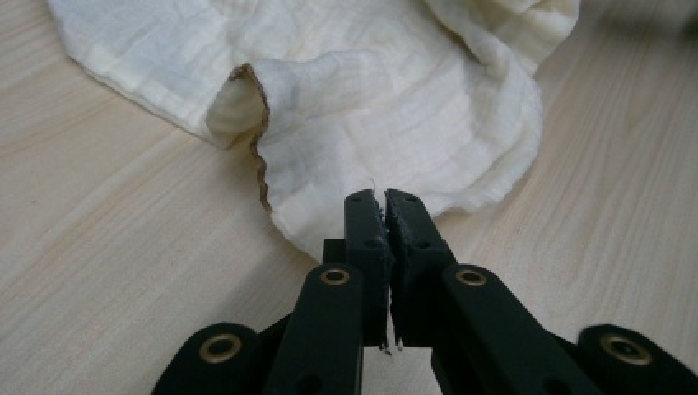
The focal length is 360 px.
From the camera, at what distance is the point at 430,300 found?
7.5cm

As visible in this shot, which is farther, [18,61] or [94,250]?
[18,61]

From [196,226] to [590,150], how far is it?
18.3cm

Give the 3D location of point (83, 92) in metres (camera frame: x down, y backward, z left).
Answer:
(-0.043, -0.146, 0.109)

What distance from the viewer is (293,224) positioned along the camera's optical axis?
0.115m

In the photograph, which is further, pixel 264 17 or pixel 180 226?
pixel 264 17

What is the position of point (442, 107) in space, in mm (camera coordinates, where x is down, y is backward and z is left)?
(-42, -167, -43)

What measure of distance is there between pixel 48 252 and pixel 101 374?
0.045 m

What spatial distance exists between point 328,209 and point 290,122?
0.033 m

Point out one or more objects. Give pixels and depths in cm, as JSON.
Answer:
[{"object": "cloth", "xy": [371, 106], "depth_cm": 16.0}]

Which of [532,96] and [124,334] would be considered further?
[532,96]

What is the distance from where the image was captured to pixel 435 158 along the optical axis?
154 mm

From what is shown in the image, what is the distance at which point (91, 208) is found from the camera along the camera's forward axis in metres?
0.125

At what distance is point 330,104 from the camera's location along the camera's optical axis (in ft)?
0.469

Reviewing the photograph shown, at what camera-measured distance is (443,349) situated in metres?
0.071

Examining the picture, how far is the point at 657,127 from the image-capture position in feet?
0.625

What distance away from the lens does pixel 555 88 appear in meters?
0.192

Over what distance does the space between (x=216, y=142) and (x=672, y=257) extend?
0.201m
